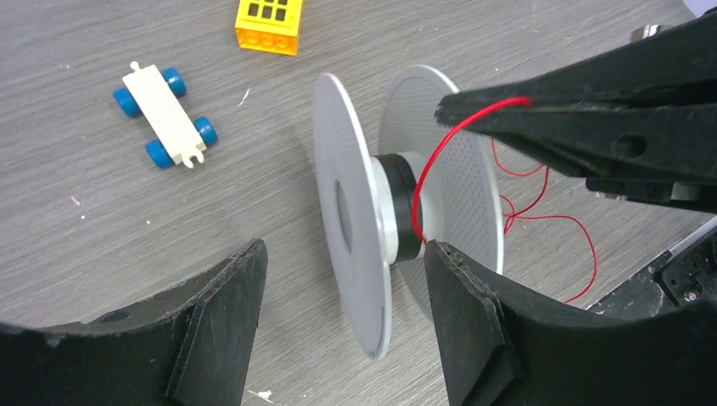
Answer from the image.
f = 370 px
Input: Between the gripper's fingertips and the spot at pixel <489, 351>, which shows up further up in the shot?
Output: the gripper's fingertips
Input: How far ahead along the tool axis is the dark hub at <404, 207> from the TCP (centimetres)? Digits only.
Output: 6.6
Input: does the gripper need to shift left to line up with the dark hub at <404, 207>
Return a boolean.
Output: false
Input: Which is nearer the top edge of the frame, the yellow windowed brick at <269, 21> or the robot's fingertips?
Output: the yellow windowed brick at <269, 21>
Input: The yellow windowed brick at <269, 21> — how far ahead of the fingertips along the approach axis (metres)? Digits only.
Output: 0.312
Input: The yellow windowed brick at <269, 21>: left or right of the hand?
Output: left
